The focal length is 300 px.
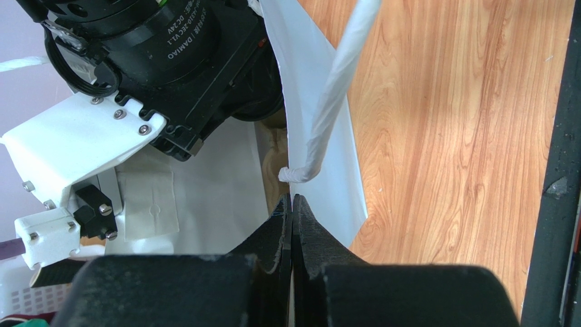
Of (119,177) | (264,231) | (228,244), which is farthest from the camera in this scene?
(228,244)

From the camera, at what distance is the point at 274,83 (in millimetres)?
245

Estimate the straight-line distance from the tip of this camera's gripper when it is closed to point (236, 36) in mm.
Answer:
99

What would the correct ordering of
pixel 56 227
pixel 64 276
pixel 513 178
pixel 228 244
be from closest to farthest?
pixel 56 227
pixel 228 244
pixel 513 178
pixel 64 276

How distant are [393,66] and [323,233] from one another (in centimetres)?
31.6

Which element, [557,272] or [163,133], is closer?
[163,133]

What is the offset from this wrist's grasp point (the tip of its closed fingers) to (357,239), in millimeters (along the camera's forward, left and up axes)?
(219, -79, -73)

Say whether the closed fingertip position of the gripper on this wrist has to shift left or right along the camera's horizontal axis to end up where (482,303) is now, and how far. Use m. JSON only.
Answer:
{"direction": "right", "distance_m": 0.020}

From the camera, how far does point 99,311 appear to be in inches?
1.15

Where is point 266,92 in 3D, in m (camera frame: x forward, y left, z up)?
(0.241, 0.023, 0.060)

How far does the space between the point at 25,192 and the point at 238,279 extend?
621 millimetres

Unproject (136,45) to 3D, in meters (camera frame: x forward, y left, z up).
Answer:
(0.131, 0.071, 0.054)

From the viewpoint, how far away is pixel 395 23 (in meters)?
0.35

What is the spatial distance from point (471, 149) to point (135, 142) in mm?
328

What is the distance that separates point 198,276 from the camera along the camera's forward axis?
3.1 centimetres

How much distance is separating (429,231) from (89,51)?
348 millimetres

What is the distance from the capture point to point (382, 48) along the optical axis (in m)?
0.36

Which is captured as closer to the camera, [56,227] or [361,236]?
[56,227]

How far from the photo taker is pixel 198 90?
6.22 inches

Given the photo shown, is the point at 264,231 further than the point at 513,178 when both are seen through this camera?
No

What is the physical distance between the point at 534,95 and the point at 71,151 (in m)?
0.40

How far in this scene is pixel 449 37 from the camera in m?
0.33

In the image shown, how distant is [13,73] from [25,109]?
0.174 ft

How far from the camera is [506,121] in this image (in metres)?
0.31

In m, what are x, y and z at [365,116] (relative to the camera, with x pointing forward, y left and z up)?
(0.366, -0.088, 0.062)

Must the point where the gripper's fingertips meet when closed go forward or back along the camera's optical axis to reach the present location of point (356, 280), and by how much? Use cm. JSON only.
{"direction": "back", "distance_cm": 11.8}

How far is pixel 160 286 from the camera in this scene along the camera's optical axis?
0.03m
